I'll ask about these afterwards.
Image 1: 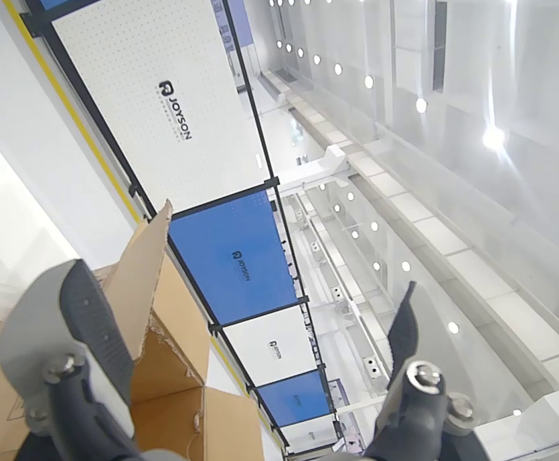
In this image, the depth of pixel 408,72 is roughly 9.59 meters.
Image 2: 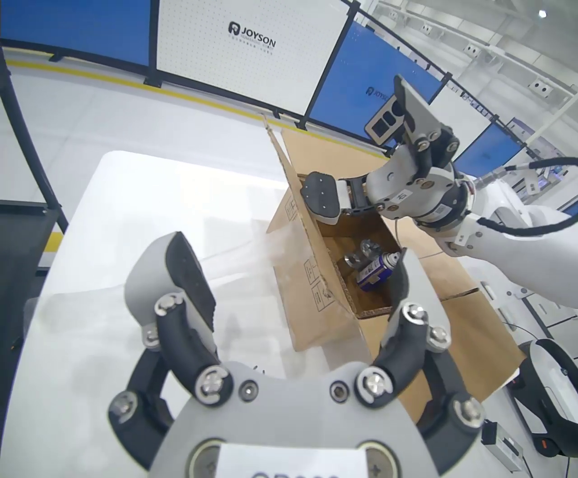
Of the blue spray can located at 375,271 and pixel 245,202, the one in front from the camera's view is the blue spray can located at 375,271.
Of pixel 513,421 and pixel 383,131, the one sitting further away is pixel 513,421.
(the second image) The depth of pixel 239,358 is 0.30 meters.
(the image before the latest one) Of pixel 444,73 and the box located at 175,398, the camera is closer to the box located at 175,398.
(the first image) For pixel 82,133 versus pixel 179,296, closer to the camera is pixel 179,296.
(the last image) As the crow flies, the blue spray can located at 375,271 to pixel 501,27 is 6.62 meters.
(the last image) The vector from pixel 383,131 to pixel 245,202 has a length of 0.32 meters.
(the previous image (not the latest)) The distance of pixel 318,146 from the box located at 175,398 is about 11.86 meters.
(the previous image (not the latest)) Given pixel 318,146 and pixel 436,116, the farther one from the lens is pixel 318,146.
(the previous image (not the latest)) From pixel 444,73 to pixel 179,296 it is 10.40 meters.
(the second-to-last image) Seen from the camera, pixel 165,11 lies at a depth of 1.94 meters.
